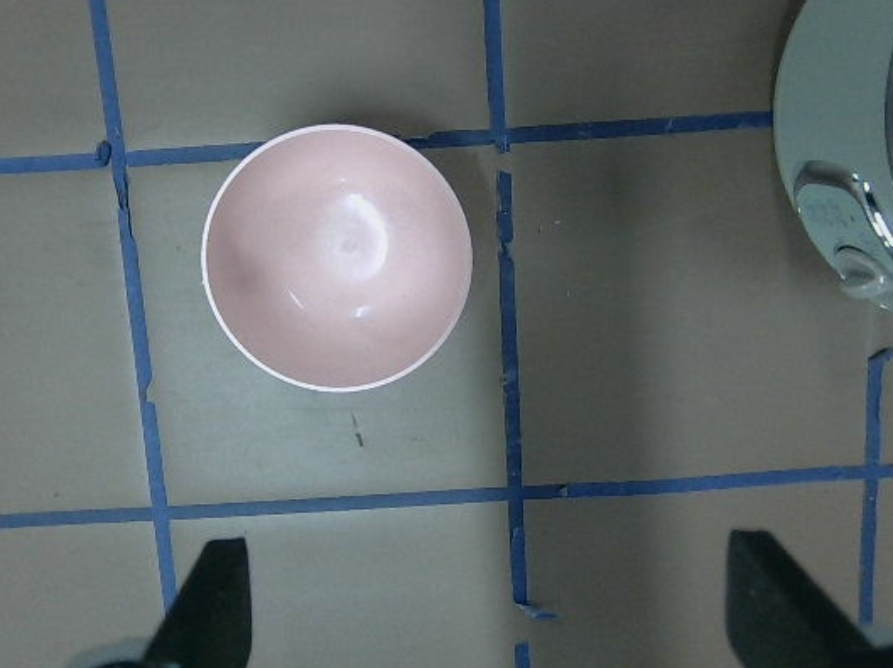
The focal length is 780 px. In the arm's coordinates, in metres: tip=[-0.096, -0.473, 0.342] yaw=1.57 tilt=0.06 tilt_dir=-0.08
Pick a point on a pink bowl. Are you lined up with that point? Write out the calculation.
Pink bowl: pixel (336, 257)
Spot straight below the gripper: (445, 292)
Error right in the image: about -0.066 m
Error up in the image: about 0.017 m
Image right, in the arm's axes = (cos(yaw), sin(yaw)) = (cos(1.57), sin(1.57)) = (0.001, 1.000)
Image up, in the arm's axes = (-sin(yaw), cos(yaw)) = (-1.000, 0.001)
Move = error right * image right + error up * image up = -0.066 * (0.001, 1.000) + 0.017 * (-1.000, 0.001) = (-0.017, -0.066) m
Goal = tip + move = (-0.096, -0.473) + (-0.017, -0.066) = (-0.113, -0.539) m
Length of the move = sqrt((-0.017)^2 + (-0.066)^2) = 0.068 m
Lined up (within 0.02 m)? 0.068 >= 0.02, so no
